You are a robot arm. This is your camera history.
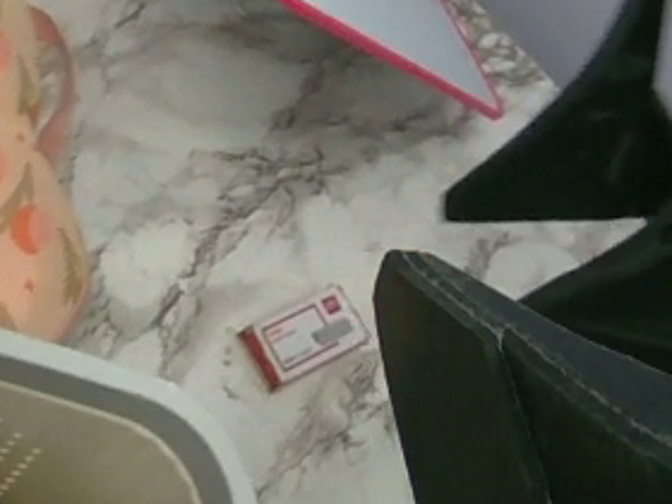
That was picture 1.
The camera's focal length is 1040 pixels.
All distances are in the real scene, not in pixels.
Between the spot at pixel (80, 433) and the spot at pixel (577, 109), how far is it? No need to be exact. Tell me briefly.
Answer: approx 9in
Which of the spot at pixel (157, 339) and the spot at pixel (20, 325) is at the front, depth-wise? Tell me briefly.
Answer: The spot at pixel (20, 325).
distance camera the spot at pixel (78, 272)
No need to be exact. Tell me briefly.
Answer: Looks like 20in.
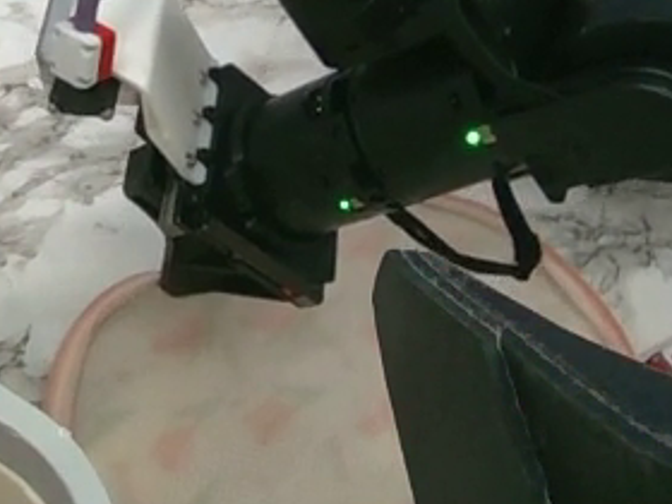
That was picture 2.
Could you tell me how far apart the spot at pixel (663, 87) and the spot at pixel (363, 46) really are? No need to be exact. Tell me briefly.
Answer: Roughly 4in.
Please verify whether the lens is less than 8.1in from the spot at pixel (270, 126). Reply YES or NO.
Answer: NO
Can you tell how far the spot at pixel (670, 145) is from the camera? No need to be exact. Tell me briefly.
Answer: Roughly 12in from the viewpoint.
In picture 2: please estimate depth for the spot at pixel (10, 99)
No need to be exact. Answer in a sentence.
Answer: It's roughly 22in from the lens.
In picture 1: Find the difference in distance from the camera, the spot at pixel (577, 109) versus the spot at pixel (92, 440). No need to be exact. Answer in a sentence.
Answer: It's 3in farther away.
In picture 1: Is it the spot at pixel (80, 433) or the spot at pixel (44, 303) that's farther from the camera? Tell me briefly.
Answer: The spot at pixel (44, 303), by depth.
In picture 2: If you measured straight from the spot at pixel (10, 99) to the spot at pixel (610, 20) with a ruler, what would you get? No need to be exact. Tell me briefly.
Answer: Approximately 14in.
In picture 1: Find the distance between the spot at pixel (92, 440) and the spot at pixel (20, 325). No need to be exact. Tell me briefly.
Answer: Around 5in.
